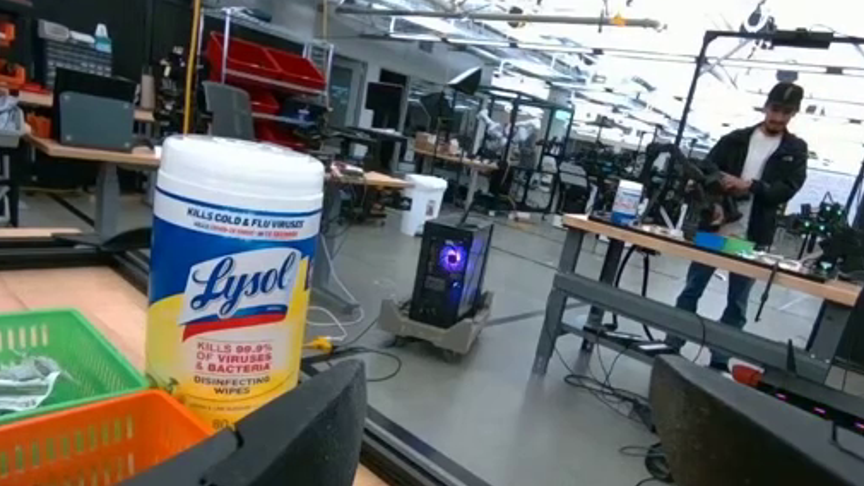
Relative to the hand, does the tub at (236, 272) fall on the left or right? left
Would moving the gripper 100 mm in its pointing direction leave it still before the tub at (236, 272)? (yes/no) Yes.
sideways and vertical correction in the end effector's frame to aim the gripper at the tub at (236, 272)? Left by 143 mm, down by 58 mm.
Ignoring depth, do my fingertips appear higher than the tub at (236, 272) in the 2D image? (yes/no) No.
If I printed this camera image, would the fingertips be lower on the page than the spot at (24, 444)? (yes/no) No.
